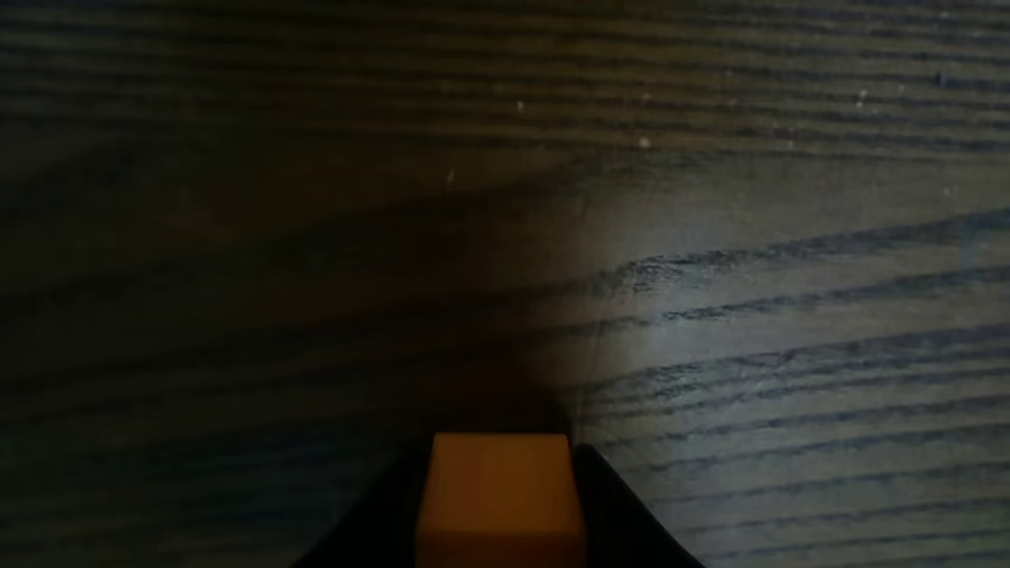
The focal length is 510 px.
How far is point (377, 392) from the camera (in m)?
0.096
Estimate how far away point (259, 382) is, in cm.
9.4
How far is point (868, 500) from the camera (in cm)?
10.6
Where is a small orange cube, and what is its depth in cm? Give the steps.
Pixel: (499, 521)
Endpoints: (423, 500), (578, 500)
Size in pixels = 578 - 423 = 155 px
Real size: about 2.4 cm
Distance from the camera = focal length * real size / size in pixels = 510 * 2.4 / 155 = 7.9 cm
